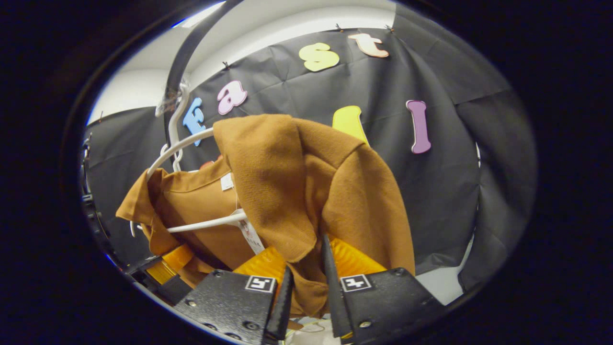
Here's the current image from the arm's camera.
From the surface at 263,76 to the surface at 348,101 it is forty-six centimetres.
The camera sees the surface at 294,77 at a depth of fifty-nine centimetres.
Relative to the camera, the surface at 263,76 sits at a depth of sixty-one centimetres.
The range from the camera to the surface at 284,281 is seven centimetres.
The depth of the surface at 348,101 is fifty-six centimetres.
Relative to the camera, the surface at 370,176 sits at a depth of twelve centimetres.
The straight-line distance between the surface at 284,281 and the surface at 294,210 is six centimetres.
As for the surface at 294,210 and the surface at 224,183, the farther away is the surface at 224,183.
